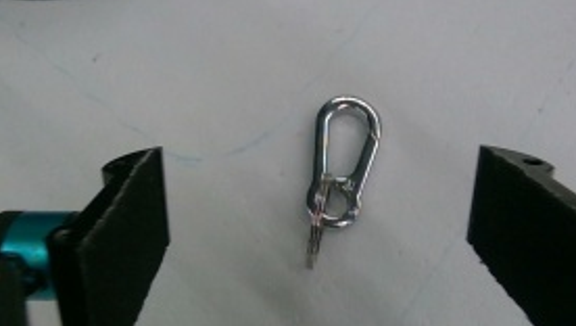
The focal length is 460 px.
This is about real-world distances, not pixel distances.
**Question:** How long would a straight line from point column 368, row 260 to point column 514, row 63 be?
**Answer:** 3.5 in

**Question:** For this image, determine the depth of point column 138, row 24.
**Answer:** 7.0 in

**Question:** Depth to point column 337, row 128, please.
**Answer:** 6.4 in

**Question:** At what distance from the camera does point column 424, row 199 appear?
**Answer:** 6.0 in

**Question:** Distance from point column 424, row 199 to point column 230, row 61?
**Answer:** 3.4 in

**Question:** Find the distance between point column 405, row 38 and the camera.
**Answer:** 6.8 in

